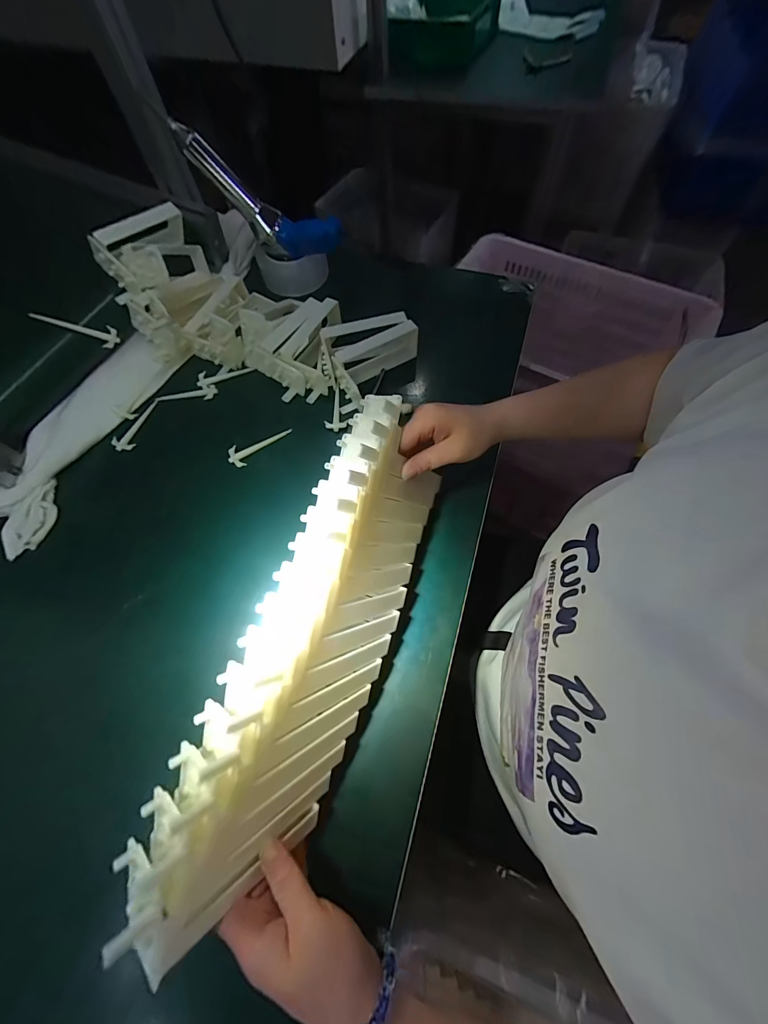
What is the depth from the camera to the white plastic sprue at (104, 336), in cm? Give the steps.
Edges: (30, 312), (116, 346)
Actual size across the view ≈ 11.8 cm
Size in pixels = sqrt((116 - 30)^2 + (346 - 312)^2) = 92 px
Focal length ≈ 370 px
Distance = focal length * actual size / size in pixels = 370 * 11.8 / 92 = 47.5 cm
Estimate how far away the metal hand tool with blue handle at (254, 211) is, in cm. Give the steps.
Edges: (169, 128), (340, 235)
Actual size across the view ≈ 28.6 cm
Size in pixels = sqrt((340 - 169)^2 + (235 - 128)^2) = 202 px
Distance = focal length * actual size / size in pixels = 370 * 28.6 / 202 = 52.4 cm
